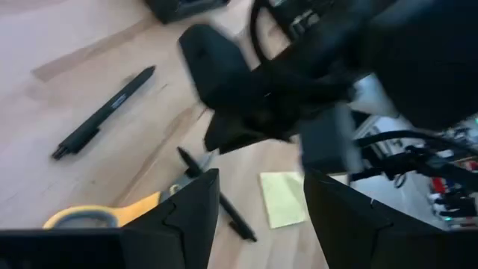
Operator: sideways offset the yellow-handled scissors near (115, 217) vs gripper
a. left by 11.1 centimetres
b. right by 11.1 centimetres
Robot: a. left by 11.1 centimetres
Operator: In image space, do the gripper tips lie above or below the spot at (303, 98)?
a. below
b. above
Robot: a. below
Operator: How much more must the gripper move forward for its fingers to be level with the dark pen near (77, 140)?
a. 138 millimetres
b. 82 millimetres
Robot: b. 82 millimetres
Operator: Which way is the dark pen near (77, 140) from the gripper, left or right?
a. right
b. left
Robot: b. left
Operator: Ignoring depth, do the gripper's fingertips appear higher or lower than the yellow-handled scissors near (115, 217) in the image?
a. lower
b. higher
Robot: b. higher
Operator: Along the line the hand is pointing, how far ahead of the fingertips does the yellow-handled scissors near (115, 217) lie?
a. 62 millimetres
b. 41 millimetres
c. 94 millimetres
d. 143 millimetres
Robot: a. 62 millimetres
